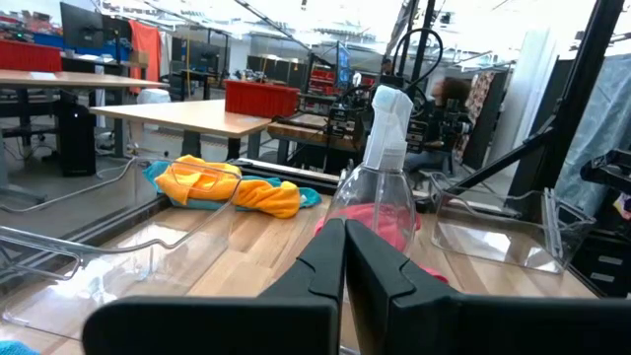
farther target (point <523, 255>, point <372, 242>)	Point <523, 255>.
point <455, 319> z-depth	4 cm.
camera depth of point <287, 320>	3 cm.
